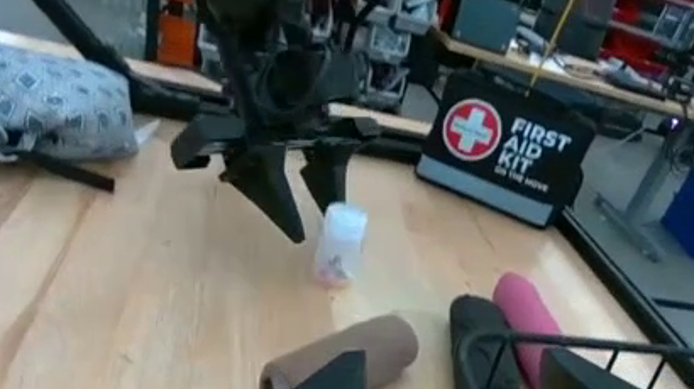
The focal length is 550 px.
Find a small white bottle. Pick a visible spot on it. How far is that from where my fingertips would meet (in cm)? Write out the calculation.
Where the fingertips would meet: pixel (451, 370), depth ≈ 10.9 cm
Small white bottle: pixel (337, 259), depth ≈ 42.8 cm
Forward = object depth - fingertip depth = 42.8 - 10.9 = 31.9 cm
Right of the fingertips ≈ -5.8 cm
Down from the fingertips ≈ -3.2 cm
Distance = sqrt(forward^2 + right^2 + down^2) = sqrt(31.9^2 + (-5.8)^2 + (-3.2)^2) = 32.6 cm
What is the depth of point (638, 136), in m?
4.29
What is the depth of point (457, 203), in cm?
64.4
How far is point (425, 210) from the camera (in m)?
0.60
